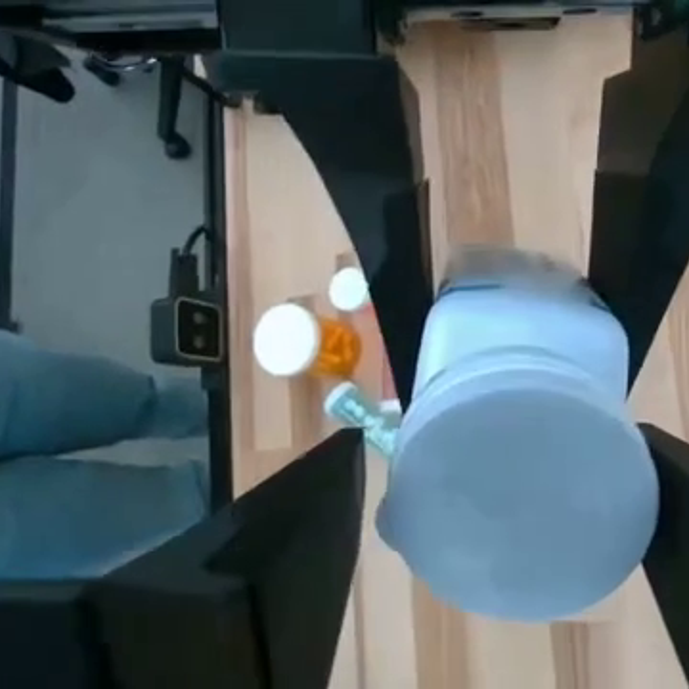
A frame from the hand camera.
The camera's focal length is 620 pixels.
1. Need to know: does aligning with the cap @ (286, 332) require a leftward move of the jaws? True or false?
true
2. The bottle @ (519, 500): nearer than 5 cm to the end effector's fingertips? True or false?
true
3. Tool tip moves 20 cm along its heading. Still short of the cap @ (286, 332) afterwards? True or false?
true
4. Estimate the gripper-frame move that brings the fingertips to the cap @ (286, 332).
left by 10.2 cm, down by 6.9 cm and forward by 26.4 cm
